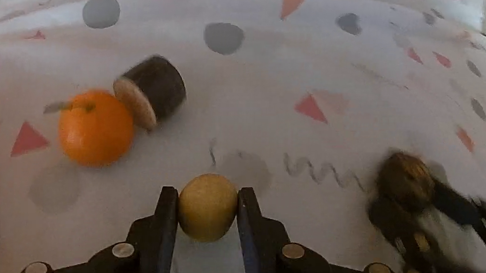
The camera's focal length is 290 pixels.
Q: Relative to the dark cut cylinder at (x=152, y=90), is steering to the left a move toward or away from it?
A: toward
Q: Trimming the image from the bottom edge upward, which of the dark cut cylinder at (x=152, y=90) or the small tan ball-shaped fruit at (x=207, y=206) stays visible longer?
A: the dark cut cylinder
Q: Which direction, right or left, would you tug the dark cut cylinder at (x=152, y=90) to get it nearer the middle of the image?
A: right
